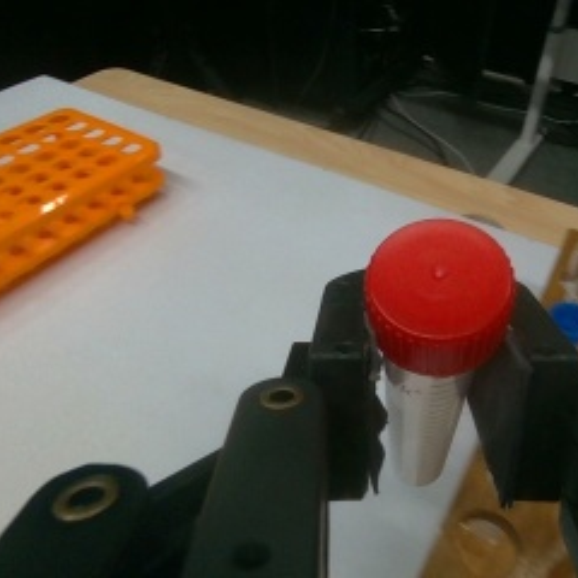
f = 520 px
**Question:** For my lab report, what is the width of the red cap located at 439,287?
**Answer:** Maybe 22 millimeters.

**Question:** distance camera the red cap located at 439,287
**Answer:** Around 80 millimeters.

